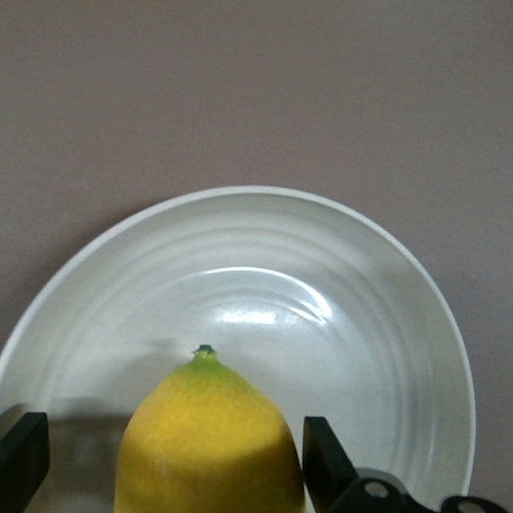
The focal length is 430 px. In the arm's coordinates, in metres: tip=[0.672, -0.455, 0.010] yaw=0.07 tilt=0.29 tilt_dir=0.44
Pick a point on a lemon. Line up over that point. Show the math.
Lemon: at (209, 458)
Going straight down, the gripper lands at: (176, 436)
Gap right in the image ≈ 0.002 m
Gap up in the image ≈ 0.008 m, ignoring height (the point only appears below the landing spot because of the viewpoint)
Image right, in the arm's axes = (cos(yaw), sin(yaw)) = (cos(0.07), sin(0.07)) = (0.998, 0.070)
Image up, in the arm's axes = (-sin(yaw), cos(yaw)) = (-0.070, 0.998)
Move = gap right * image right + gap up * image up = 0.002 * (0.998, 0.070) + 0.008 * (-0.070, 0.998) = (0.001, 0.008) m
Target = tip + move = (0.672, -0.455) + (0.001, 0.008) = (0.673, -0.447) m
Length of the move = sqrt(0.001^2 + 0.008^2) = 0.008 m
Lined up before moving (within 0.02 m)? 0.008 < 0.02, so yes
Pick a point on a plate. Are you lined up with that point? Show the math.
Plate: at (334, 334)
Going straight down, the gripper lands at: (176, 436)
Gap right in the image ≈ 0.070 m
Gap up in the image ≈ 0.035 m
Image right, in the arm's axes = (cos(yaw), sin(yaw)) = (cos(0.07), sin(0.07)) = (0.998, 0.070)
Image up, in the arm's axes = (-sin(yaw), cos(yaw)) = (-0.070, 0.998)
Move = gap right * image right + gap up * image up = 0.070 * (0.998, 0.070) + 0.035 * (-0.070, 0.998) = (0.067, 0.040) m
Target = tip + move = (0.672, -0.455) + (0.067, 0.040) = (0.739, -0.415) m
Length of the move = sqrt(0.067^2 + 0.040^2) = 0.078 m
Lined up (within 0.02 m)? 0.078 >= 0.02, so no
